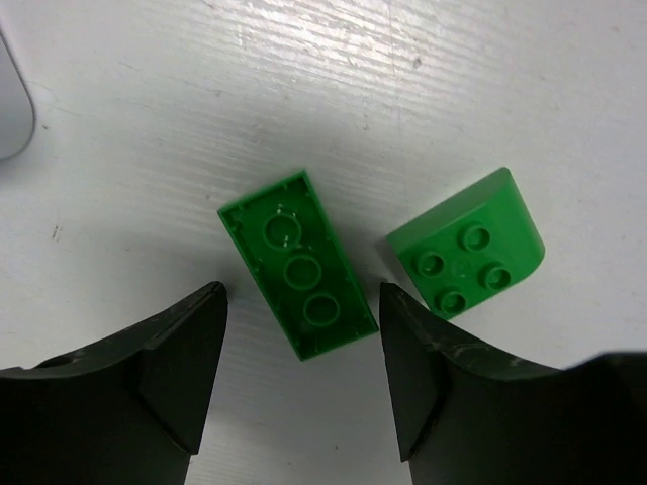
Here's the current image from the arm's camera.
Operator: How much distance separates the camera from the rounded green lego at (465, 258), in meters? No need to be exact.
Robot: Looks like 0.13 m.
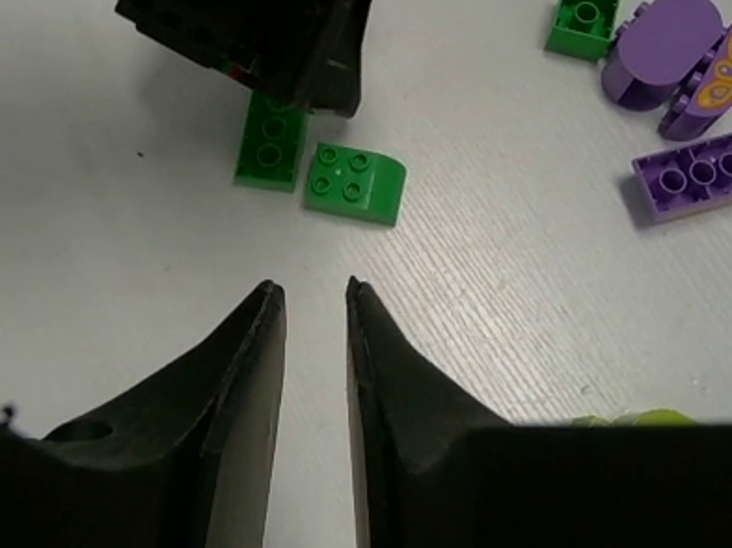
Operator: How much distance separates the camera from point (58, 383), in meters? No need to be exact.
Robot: Looks like 0.37 m.
